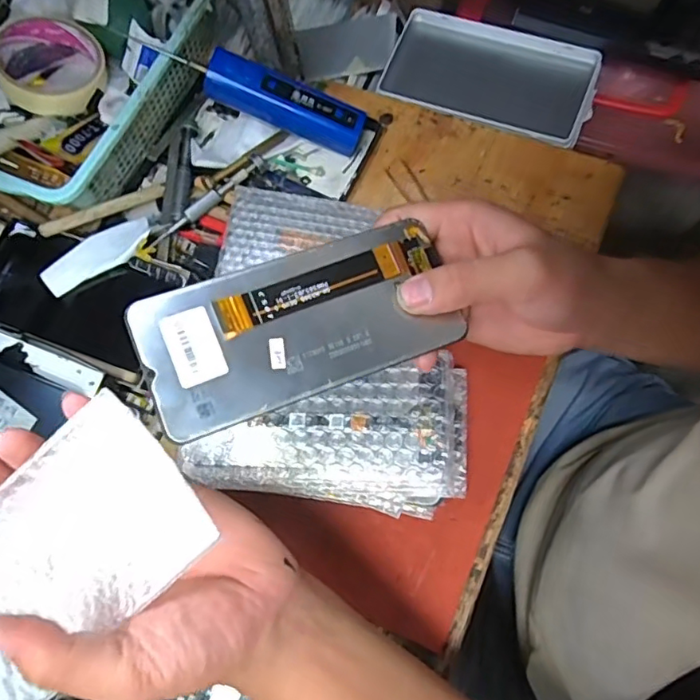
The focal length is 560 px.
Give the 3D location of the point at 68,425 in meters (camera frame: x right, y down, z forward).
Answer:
(-0.129, 0.035, 0.258)

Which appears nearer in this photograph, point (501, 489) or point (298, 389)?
point (298, 389)

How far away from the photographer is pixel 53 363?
42.8 cm

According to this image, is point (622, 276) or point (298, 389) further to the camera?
point (622, 276)

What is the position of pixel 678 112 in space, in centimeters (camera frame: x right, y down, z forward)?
(29.1, -21.1, 49.9)

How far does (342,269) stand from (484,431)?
190 millimetres

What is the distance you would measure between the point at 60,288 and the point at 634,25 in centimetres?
51.4

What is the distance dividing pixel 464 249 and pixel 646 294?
4.26 inches

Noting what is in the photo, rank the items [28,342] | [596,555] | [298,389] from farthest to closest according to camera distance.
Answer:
[28,342] → [596,555] → [298,389]

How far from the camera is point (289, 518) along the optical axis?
1.301 ft

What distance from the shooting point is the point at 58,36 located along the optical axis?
19.16 inches

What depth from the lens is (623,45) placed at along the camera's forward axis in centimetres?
47.7

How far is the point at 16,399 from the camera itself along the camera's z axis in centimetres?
40.6

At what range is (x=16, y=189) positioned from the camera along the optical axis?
1.398 ft

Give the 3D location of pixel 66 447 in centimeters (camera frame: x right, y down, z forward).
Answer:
(-12.9, 4.4, 25.6)

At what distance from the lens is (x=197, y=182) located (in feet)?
1.59

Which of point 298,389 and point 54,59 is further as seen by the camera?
point 54,59

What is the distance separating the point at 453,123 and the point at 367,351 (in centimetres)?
29.8

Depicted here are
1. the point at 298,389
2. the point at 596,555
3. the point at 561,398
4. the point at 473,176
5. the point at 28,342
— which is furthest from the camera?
the point at 561,398

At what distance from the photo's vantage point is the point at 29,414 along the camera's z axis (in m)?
0.40

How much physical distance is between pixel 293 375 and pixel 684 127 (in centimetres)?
44.2

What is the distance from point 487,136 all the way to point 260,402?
0.34 m

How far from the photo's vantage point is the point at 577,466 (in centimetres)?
50.3
